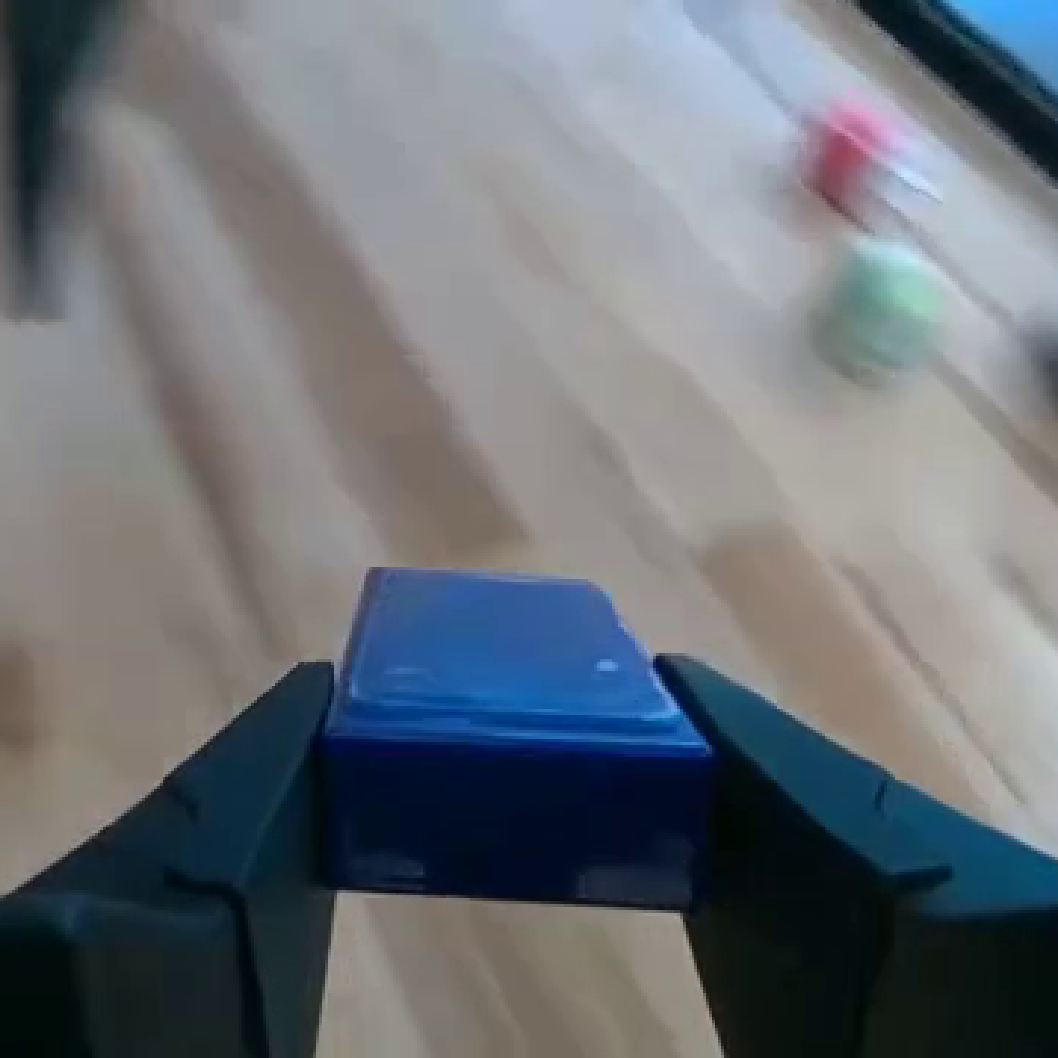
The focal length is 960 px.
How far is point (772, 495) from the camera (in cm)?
31.3
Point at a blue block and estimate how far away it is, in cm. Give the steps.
Location: (515, 725)
Endpoints: (324, 725), (710, 750)
Apparent size = √((710 − 324)² + (750 − 725)²) = 387 px
Physical size ≈ 3.4 cm
Distance = focal length × physical size ÷ apparent size = 960 × 3.4 ÷ 387 = 8.4 cm
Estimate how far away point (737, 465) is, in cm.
31.8
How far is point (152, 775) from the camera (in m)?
0.241
